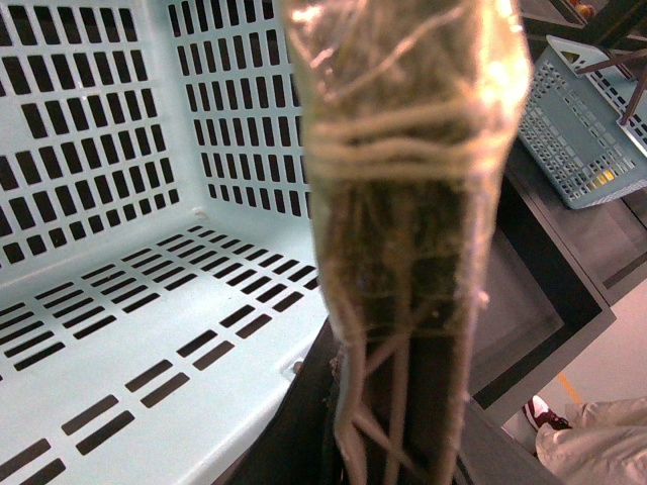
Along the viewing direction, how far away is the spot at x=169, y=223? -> 351 mm
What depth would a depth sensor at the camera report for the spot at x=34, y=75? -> 255 mm
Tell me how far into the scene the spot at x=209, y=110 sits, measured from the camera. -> 308 mm
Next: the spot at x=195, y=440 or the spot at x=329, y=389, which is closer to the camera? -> The spot at x=329, y=389
